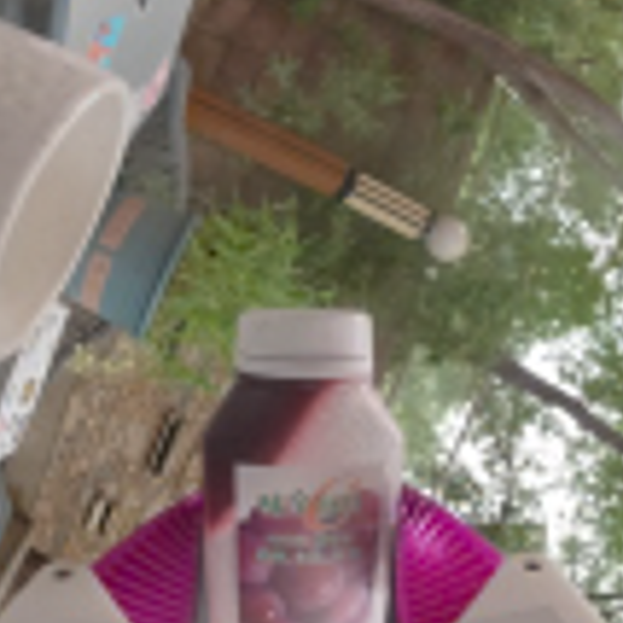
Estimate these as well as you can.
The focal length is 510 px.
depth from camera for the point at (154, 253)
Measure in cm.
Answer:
45.8 centimeters or so.
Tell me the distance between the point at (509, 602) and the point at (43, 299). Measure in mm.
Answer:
169 millimeters or so.
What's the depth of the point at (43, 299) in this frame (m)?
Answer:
I'd say 0.164 meters.
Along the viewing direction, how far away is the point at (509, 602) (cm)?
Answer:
It's 8.1 centimeters away.
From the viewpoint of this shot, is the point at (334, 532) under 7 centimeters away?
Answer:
no
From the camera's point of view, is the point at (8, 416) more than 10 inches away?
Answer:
yes
